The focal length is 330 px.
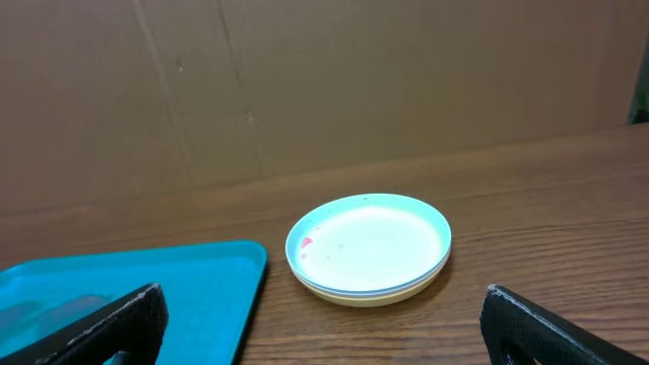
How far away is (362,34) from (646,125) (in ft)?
1.657

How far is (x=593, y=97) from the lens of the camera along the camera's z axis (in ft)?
1.831

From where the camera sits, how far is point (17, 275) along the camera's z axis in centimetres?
46.8

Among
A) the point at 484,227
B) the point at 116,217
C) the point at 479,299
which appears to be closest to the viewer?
the point at 479,299

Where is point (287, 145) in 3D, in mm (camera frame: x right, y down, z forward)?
(-69, -70, 624)

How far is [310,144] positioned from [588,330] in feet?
1.541

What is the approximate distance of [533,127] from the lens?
584mm

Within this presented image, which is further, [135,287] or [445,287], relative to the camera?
[135,287]

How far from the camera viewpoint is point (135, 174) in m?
0.667

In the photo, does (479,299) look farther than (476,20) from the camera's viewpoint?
No

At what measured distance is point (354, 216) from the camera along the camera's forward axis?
44.5 cm

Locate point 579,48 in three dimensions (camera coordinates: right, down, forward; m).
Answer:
(0.410, -0.217, 0.527)

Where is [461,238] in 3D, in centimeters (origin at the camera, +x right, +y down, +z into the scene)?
(16.0, 6.6, 38.5)

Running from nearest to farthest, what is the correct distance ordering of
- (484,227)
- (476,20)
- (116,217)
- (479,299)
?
1. (479,299)
2. (484,227)
3. (476,20)
4. (116,217)

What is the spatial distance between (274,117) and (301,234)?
0.891 feet

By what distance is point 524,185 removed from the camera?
46.2cm

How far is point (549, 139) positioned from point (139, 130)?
75.4cm

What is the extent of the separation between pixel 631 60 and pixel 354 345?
0.628 m

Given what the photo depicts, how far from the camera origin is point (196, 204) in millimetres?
601

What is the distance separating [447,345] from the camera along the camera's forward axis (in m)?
0.270

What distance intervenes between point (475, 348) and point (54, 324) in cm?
44.4

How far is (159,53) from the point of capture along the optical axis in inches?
22.26

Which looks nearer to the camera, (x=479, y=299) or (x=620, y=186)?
(x=479, y=299)
